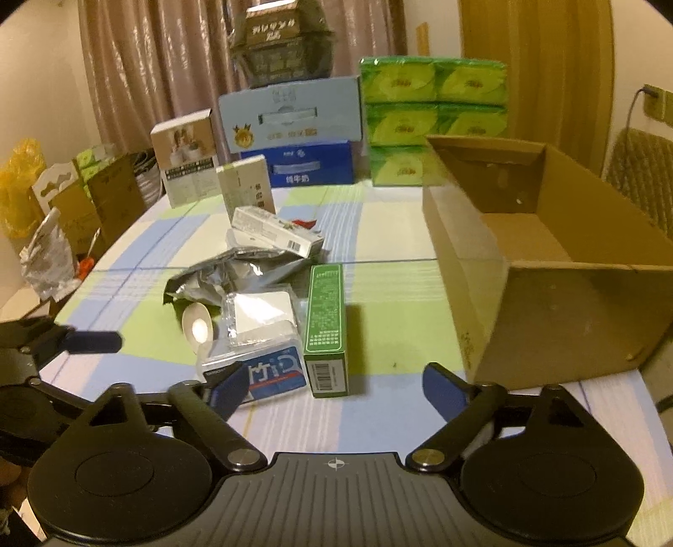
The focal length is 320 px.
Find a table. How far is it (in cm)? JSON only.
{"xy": [400, 227], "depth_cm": 46.3}
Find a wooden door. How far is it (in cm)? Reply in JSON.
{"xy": [534, 63], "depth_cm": 52.3}
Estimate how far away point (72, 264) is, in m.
0.926
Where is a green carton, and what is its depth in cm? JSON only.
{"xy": [326, 333], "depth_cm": 23.9}
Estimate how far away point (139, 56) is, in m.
1.120
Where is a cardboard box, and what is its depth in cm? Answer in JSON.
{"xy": [547, 303], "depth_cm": 17.0}
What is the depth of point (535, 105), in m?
0.600
